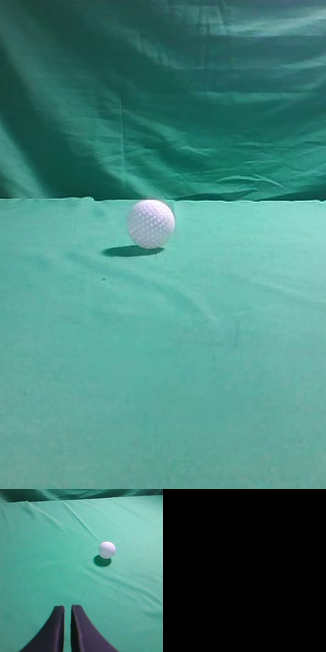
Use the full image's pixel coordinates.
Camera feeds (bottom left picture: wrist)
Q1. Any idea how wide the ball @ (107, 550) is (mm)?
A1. 39

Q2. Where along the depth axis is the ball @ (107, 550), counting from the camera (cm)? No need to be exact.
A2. 43

